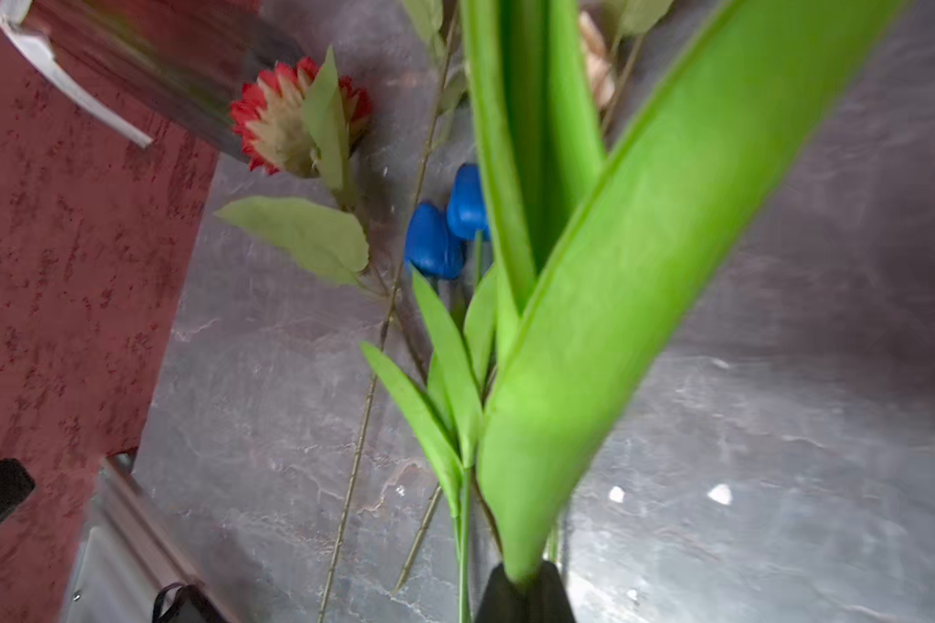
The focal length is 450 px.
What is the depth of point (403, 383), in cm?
26.3
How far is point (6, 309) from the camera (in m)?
0.398
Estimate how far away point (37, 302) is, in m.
0.414
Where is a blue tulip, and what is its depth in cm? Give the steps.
Pixel: (432, 249)
Endpoints: (406, 236), (462, 243)
Span in the image = sqrt((462 - 406)**2 + (243 - 236)**2) = 56 px
Actual span ~ 3.2 cm
Distance = focal length * actual span / span in the image = 450 * 3.2 / 56 = 25.7 cm
